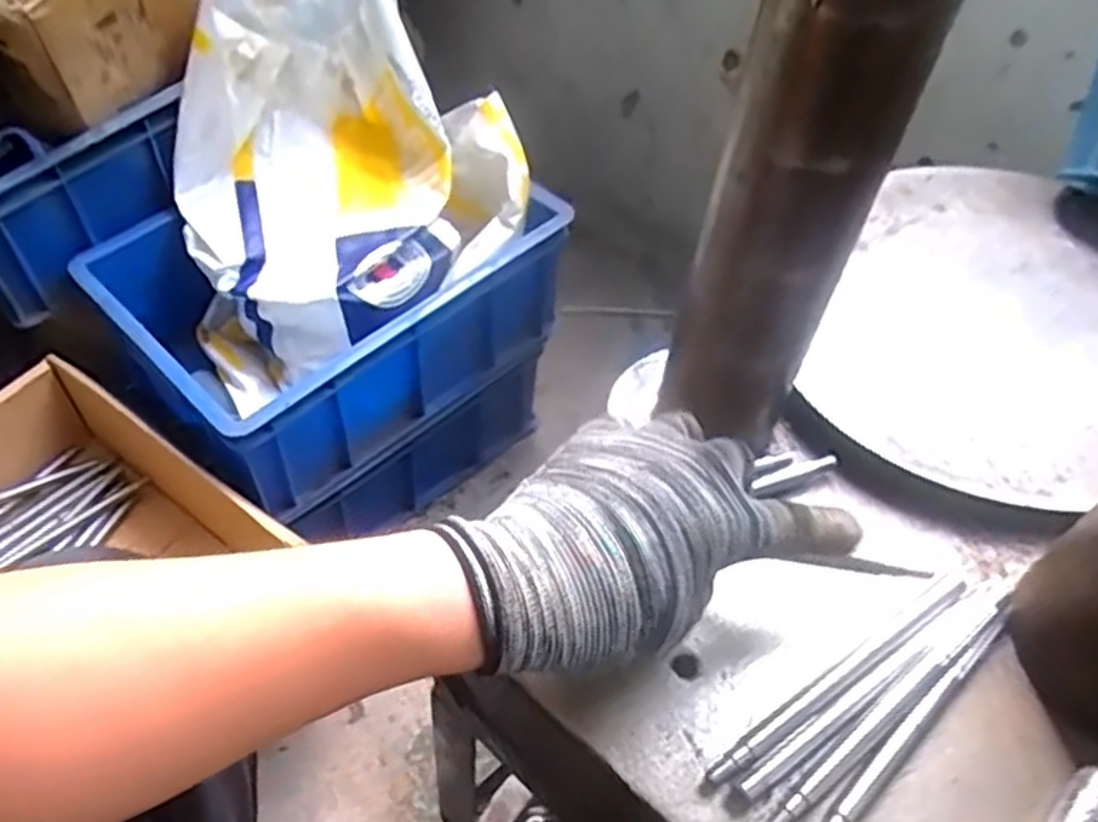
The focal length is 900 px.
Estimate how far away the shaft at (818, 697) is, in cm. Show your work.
Opposite edges: (701, 787), (959, 579)
Real span ≈ 15.3 cm
Apparent span = √((959 − 701)² + (787 − 579)²) = 331 px
Distance = focal length × real span ÷ apparent span = 900 × 15.3 ÷ 331 = 41.6 cm
